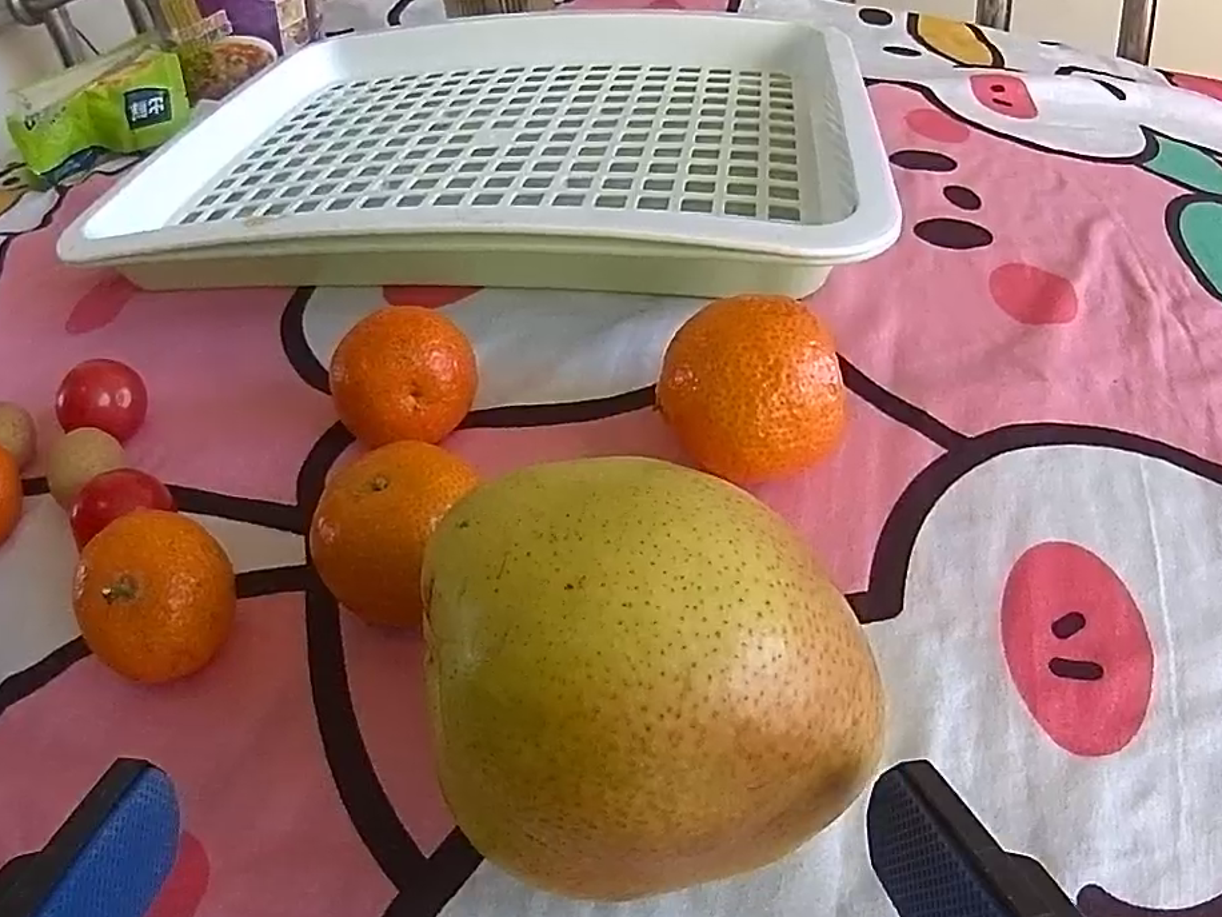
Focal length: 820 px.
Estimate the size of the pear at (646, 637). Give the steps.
Real size ≈ 6.2 cm
Endpoints: (622, 457), (681, 887)
Size in pixels = √((681 − 622)² + (887 − 457)²) = 434 px
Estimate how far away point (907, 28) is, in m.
0.444
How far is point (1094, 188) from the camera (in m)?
0.286
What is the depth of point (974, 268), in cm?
25.0
